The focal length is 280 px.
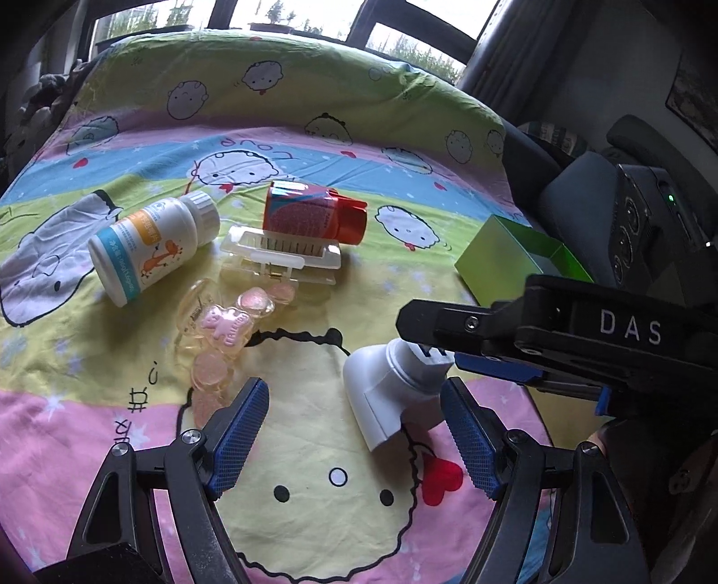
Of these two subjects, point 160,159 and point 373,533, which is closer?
point 373,533

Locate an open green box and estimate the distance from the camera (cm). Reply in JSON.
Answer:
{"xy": [516, 256], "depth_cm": 20.8}

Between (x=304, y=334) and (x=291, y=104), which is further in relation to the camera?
(x=291, y=104)

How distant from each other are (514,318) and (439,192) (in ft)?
1.325

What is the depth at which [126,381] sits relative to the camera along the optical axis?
0.374ft

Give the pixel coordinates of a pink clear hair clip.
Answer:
(225,324)

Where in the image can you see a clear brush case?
(278, 256)

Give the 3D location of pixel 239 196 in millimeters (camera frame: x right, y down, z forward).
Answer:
(-114, -109, 240)

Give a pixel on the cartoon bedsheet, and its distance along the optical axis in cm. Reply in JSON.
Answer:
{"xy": [314, 449], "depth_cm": 13.1}

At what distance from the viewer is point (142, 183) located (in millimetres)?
212

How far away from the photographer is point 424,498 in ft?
0.413

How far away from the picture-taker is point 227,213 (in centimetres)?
22.2

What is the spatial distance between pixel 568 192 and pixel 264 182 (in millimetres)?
836

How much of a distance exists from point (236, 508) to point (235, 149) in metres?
0.380

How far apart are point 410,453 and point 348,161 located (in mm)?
389

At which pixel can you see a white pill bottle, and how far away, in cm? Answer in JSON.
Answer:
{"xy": [153, 247], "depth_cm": 13.3}

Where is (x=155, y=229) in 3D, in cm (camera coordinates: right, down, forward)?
(-12.4, -4.8, 13.3)

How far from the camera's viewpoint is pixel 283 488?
11.1 centimetres

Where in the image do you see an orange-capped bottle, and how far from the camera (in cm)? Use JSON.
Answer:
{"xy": [314, 216], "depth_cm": 19.7}

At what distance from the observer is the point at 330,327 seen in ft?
0.612

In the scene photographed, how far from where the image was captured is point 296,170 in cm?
30.9

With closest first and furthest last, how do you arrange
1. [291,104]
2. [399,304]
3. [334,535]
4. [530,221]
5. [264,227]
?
[334,535] → [264,227] → [399,304] → [291,104] → [530,221]

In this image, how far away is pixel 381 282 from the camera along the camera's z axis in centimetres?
23.2
